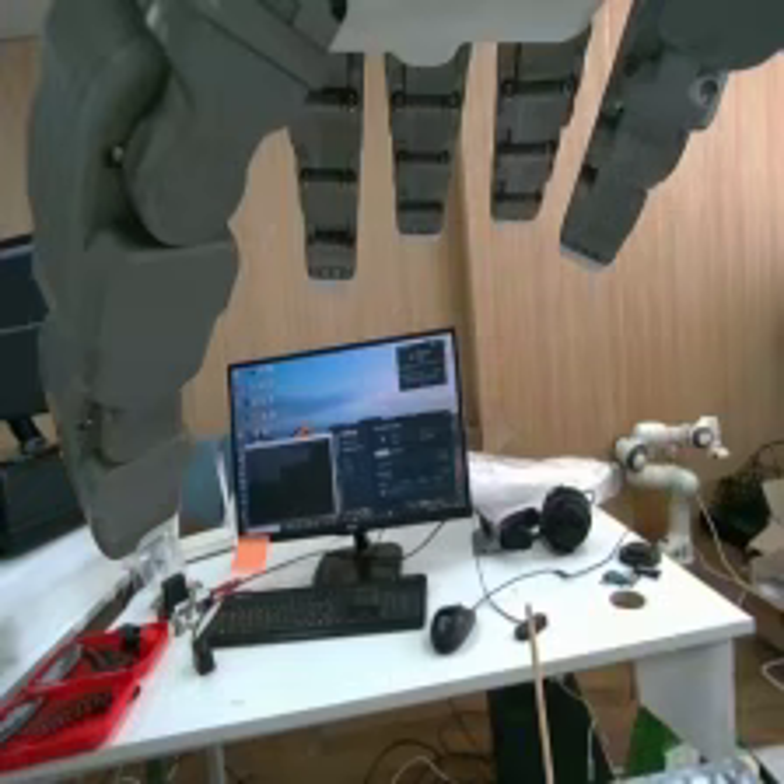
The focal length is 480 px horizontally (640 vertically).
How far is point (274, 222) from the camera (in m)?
2.834
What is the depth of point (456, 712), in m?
1.850
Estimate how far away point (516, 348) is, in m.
2.596
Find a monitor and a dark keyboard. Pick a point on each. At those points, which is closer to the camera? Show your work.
Monitor: at (362, 439), depth ≈ 109.8 cm
Dark keyboard: at (397, 607), depth ≈ 91.6 cm
Compare the depths: 91.6 < 109.8
Closer to the camera: dark keyboard
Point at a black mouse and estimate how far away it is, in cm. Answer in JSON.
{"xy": [453, 624], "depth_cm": 80.7}
